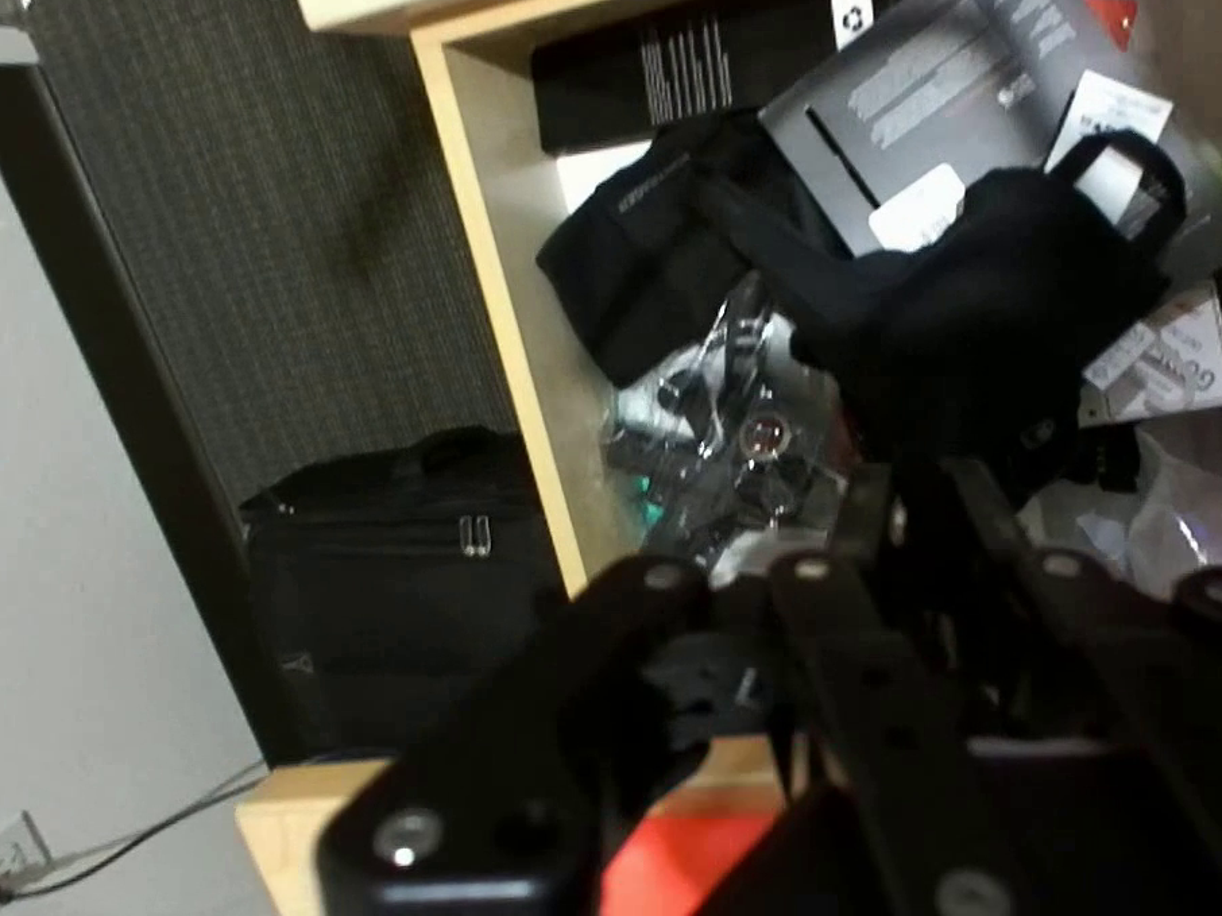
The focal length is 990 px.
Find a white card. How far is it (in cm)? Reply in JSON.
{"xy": [912, 219], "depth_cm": 39.8}
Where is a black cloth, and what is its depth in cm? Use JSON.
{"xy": [642, 270], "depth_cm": 46.7}
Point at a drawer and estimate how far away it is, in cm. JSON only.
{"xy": [480, 7], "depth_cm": 38.8}
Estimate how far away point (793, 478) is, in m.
0.471
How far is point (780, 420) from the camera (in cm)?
47.1
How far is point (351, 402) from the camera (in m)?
1.253
